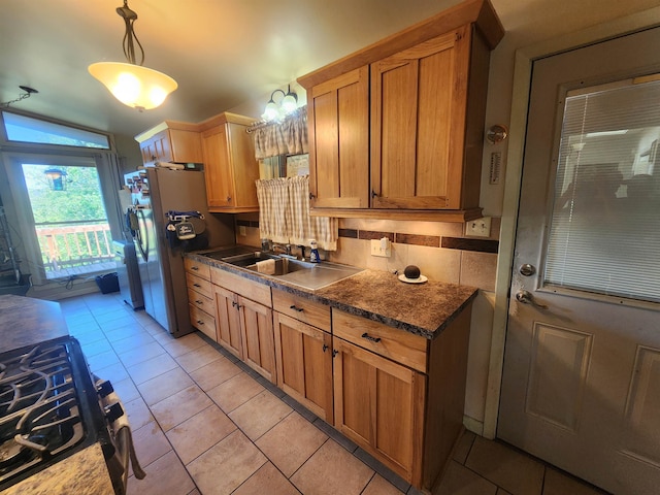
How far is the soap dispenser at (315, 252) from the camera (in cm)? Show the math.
Edges: (315, 240), (315, 263)
True size ~ 18.2 cm
Size in pixels = 263 - 240 = 23 px
Focal length ~ 270 px
Distance = focal length * true size / size in pixels = 270 * 18.2 / 23 = 213.7 cm
